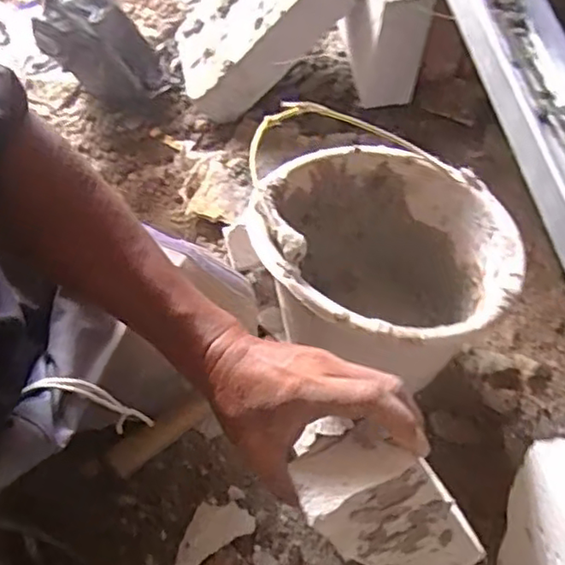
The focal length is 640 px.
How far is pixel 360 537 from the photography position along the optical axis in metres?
0.390

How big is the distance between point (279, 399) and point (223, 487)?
355 millimetres

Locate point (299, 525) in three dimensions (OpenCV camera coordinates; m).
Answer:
(0.018, 0.260, 0.679)

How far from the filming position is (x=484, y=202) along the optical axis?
67.3 cm

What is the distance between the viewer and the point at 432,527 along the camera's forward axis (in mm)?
420

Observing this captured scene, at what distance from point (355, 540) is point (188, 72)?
76.9 cm

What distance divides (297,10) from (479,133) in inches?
12.10

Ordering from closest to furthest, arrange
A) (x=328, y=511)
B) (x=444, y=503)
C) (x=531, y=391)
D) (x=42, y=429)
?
(x=328, y=511) < (x=444, y=503) < (x=42, y=429) < (x=531, y=391)

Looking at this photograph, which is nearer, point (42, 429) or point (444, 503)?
point (444, 503)

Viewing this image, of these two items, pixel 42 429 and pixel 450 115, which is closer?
pixel 42 429

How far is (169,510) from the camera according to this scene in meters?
0.685

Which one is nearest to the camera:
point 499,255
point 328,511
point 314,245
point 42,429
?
point 328,511

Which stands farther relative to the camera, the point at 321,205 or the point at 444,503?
the point at 321,205

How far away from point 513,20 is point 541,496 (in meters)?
0.427

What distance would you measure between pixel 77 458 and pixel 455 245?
48.5 centimetres

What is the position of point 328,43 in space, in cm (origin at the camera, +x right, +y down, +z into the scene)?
(7.4, -38.0, 102.0)

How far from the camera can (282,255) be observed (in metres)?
0.594

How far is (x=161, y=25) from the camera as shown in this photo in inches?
42.33

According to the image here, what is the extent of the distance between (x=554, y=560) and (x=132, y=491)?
1.407ft

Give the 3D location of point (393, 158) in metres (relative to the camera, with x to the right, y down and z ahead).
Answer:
(0.125, -0.139, 0.717)

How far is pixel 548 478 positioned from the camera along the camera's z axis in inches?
20.60

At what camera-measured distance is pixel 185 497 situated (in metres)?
0.694

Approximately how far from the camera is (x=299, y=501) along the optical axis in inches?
15.26
